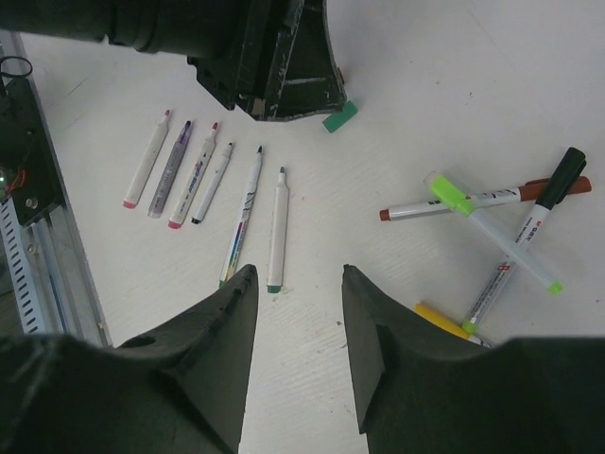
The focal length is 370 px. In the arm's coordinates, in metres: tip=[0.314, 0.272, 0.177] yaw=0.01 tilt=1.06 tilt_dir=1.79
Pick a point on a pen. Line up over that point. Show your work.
Pen: at (572, 165)
Spot straight below the gripper: (369, 278)
Error right in the picture ≈ 0.138 m
Error up in the picture ≈ 0.072 m
Picture right, in the arm's axes = (cos(yaw), sin(yaw)) = (cos(0.01), sin(0.01)) = (1.000, 0.010)
Picture up, in the arm's axes = (-sin(yaw), cos(yaw)) = (-0.010, 1.000)
Move = error right · picture right + error up · picture up = 0.138 · (1.000, 0.010) + 0.072 · (-0.010, 1.000) = (0.137, 0.073) m
Goal = tip + move = (0.314, 0.272) + (0.137, 0.073) = (0.451, 0.345) m
Distance to move = √(0.137² + 0.073²) = 0.155 m
Lined up to begin with (within 0.02 m)? 0.155 ≥ 0.02, so no
